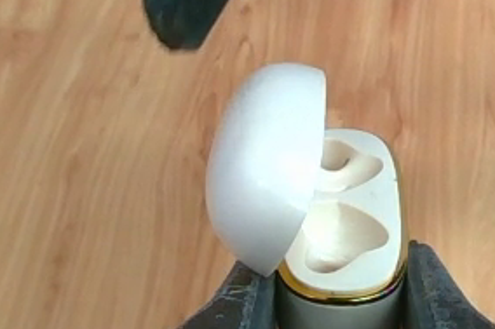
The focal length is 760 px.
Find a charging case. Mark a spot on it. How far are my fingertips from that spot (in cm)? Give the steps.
Where the fingertips would meet: pixel (344, 257), depth ≈ 14.9 cm
Charging case: pixel (304, 206), depth ≈ 11.7 cm
Ahead = object depth − fingertip depth = 11.7 − 14.9 = -3.2 cm
Right of the fingertips ≈ -0.6 cm
Down from the fingertips ≈ -1.2 cm
Total distance = √(ahead² + right² + down²) = √((-3.2)² + (-0.6)² + (-1.2)²) = 3.5 cm
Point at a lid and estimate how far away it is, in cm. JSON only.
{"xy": [264, 169], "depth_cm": 11.5}
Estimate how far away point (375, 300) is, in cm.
11.9
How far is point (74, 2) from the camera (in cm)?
54.9
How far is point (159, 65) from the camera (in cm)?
52.5
